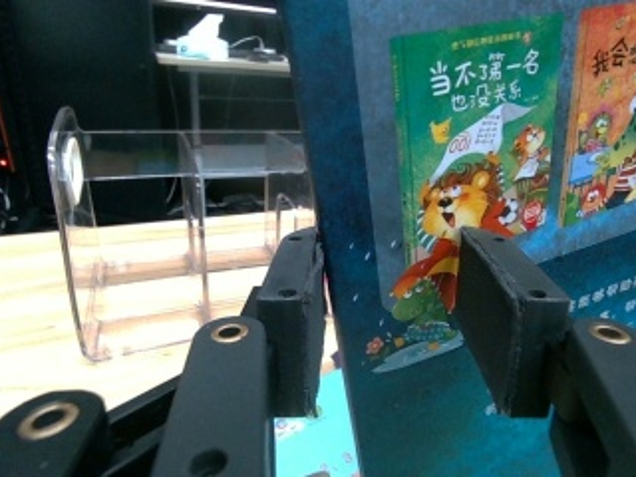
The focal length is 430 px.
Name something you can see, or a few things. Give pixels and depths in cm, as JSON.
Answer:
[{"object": "book", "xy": [627, 247], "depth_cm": 12.0}]

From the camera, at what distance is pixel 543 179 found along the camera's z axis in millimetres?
98

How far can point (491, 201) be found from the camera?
9.6cm

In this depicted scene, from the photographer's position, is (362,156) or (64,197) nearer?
(362,156)

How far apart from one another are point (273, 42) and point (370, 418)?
6.563 feet

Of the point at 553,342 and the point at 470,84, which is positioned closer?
the point at 553,342

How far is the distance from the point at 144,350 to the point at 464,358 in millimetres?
263

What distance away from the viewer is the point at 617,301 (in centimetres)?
12.9

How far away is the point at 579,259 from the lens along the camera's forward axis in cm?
11.4

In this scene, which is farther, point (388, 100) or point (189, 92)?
point (189, 92)

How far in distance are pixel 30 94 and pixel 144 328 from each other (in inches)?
67.45

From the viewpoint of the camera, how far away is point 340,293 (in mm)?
92

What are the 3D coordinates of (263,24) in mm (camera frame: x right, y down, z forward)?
(-224, -891, 1816)

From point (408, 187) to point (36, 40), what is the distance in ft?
6.20

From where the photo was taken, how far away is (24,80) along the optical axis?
1.64 m

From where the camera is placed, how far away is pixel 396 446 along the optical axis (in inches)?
4.48

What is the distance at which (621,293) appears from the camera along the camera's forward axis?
0.13 m

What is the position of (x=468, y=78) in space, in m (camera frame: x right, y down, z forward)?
(0.030, -0.032, 0.084)
